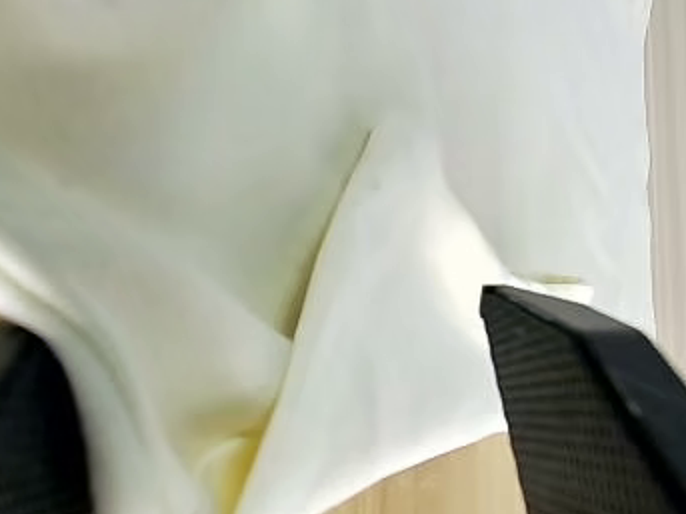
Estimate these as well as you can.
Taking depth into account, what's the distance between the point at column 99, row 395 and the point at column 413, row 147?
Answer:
142 millimetres.
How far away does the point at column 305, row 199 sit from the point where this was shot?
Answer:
144 millimetres.
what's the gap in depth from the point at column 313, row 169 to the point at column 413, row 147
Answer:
42 millimetres.
